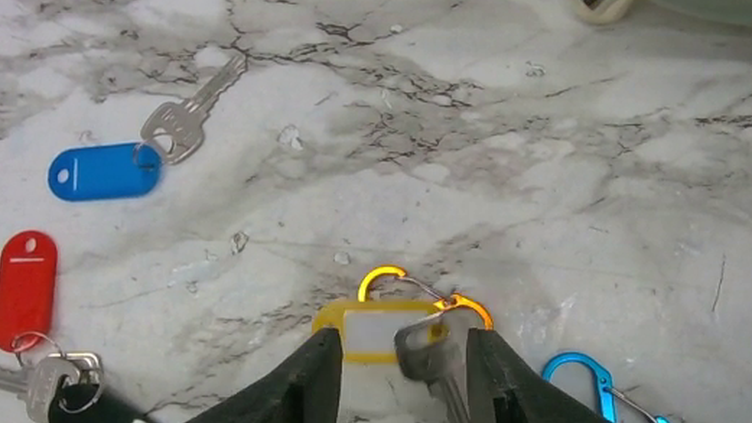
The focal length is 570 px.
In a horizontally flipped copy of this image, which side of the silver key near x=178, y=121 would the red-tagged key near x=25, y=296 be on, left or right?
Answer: right
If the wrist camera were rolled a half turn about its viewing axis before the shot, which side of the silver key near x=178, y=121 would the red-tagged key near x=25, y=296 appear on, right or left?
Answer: right
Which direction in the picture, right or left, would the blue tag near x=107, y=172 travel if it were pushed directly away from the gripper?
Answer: left
